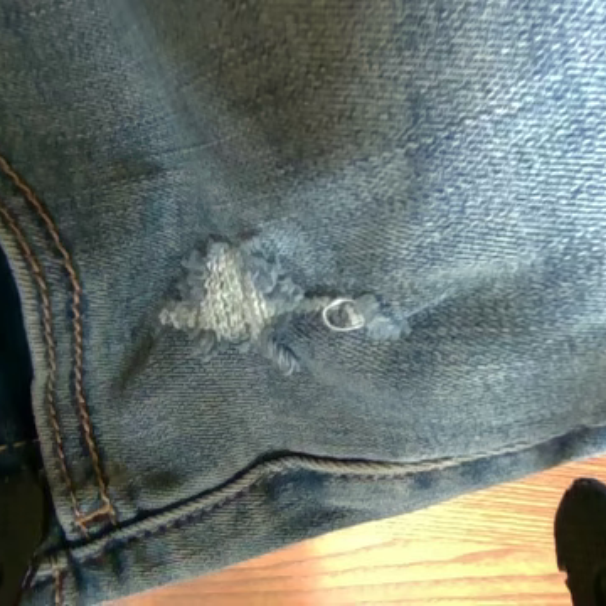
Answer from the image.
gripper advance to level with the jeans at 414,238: 2.4in
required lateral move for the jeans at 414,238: right
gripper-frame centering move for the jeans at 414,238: right: 1.1in; up: 1.1in
